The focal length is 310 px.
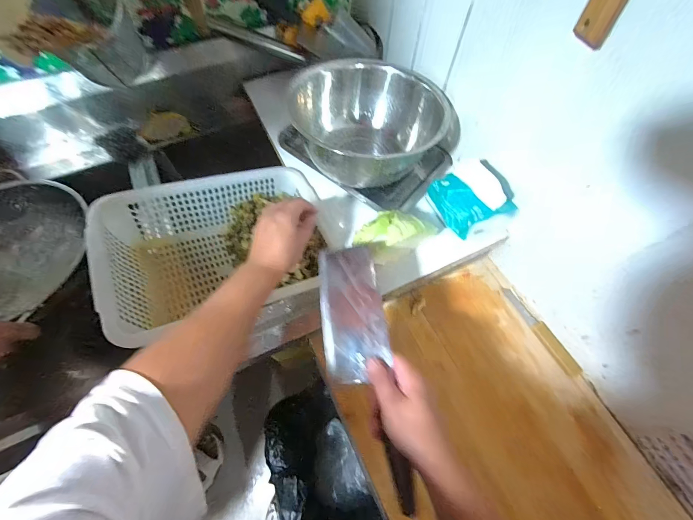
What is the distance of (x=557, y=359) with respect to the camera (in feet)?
1.741

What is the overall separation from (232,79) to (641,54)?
724 mm

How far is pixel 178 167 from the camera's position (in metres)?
0.718

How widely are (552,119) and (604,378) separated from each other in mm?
400

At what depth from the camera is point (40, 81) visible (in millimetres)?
603

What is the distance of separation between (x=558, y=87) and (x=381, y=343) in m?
0.390

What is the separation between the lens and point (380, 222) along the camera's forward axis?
457 millimetres

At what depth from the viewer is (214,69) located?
0.703 metres

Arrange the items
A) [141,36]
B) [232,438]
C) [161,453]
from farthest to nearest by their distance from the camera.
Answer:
[232,438] → [141,36] → [161,453]

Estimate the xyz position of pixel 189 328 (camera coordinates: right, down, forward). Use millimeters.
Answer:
(-150, 66, 300)

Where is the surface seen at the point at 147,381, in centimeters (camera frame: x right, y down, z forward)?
(-15.7, 9.6, 24.7)

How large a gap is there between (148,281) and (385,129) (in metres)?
0.507

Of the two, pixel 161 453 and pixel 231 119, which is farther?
pixel 231 119

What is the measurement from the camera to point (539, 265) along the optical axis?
52.3 cm

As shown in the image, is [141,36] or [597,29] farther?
[141,36]

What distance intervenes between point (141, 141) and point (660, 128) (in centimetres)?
84.5

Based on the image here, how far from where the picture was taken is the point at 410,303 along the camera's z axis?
0.572 m

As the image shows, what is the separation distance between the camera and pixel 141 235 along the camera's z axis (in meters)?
0.546

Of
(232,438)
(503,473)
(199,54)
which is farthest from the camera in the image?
(232,438)

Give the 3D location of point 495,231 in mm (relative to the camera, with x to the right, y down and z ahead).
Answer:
(265, -49, 553)

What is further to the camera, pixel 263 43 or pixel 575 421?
pixel 263 43

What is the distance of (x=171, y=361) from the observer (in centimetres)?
27.2

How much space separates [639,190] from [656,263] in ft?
0.294
